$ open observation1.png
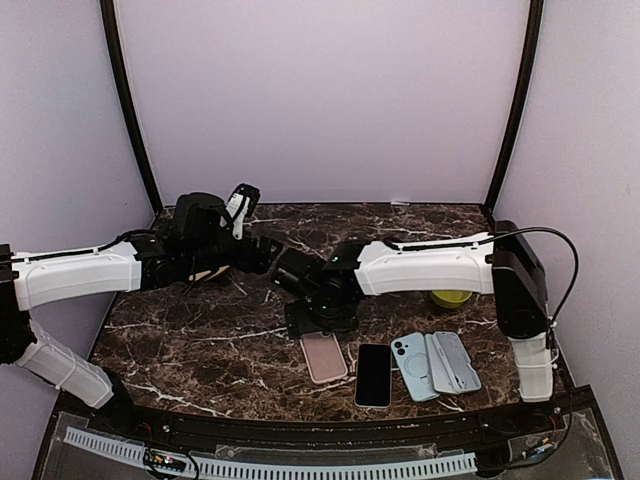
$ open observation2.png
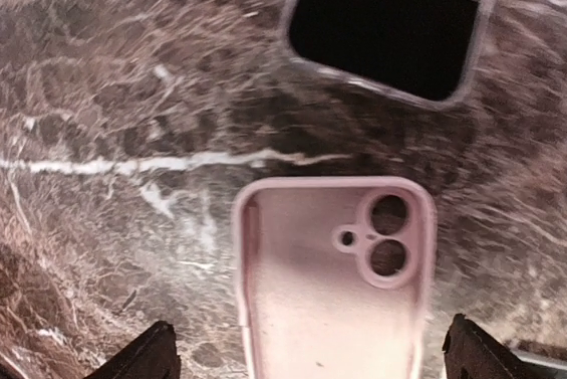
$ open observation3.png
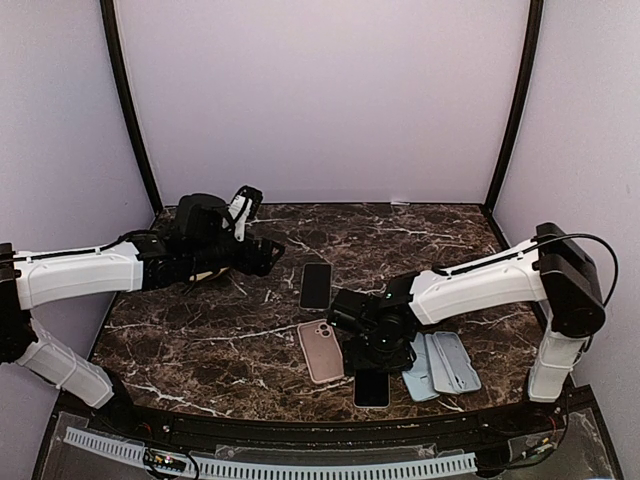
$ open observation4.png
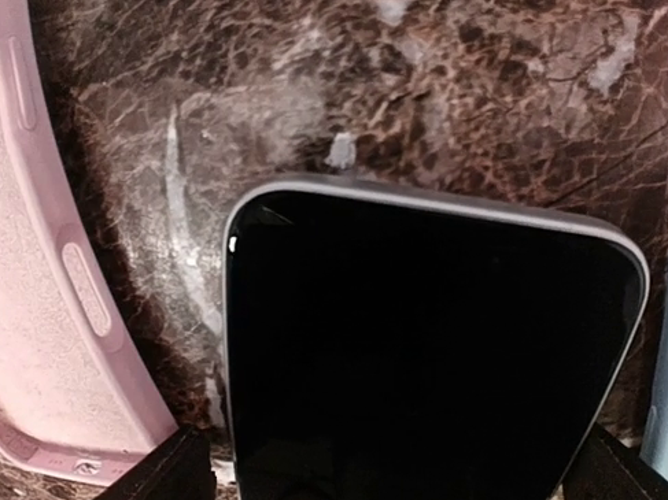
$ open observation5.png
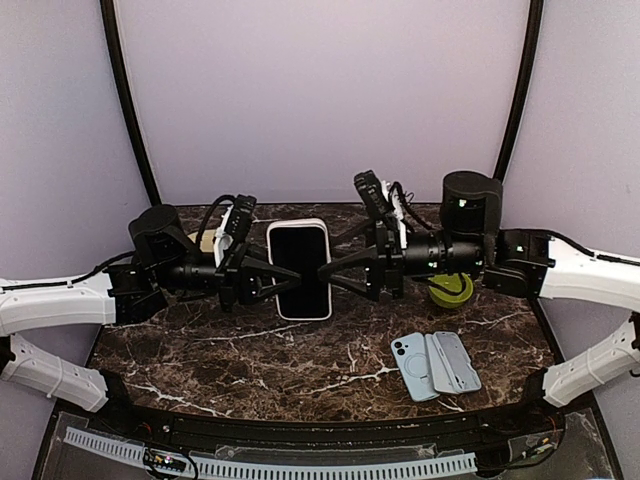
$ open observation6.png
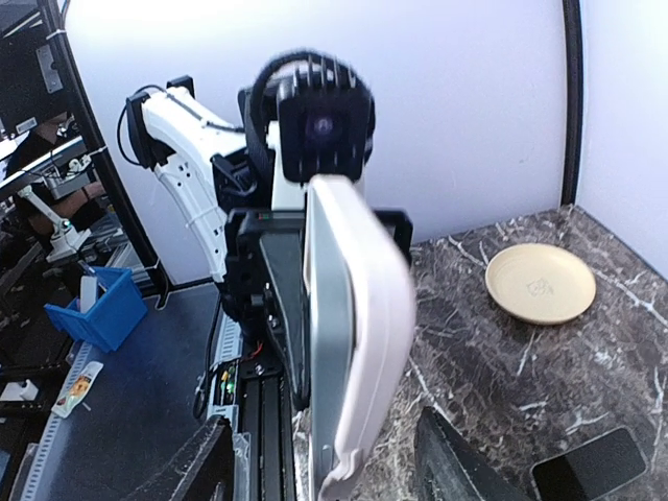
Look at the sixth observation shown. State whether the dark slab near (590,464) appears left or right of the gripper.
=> Horizontally, the dark slab near (590,464) is offset from the gripper to the right.
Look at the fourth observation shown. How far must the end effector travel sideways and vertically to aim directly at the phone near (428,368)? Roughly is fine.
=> To point right at the phone near (428,368), I need to shift 6 millimetres right and 32 millimetres up.
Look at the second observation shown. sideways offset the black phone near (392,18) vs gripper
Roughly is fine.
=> The side offset from the fingertips to the black phone near (392,18) works out to 29 millimetres right.
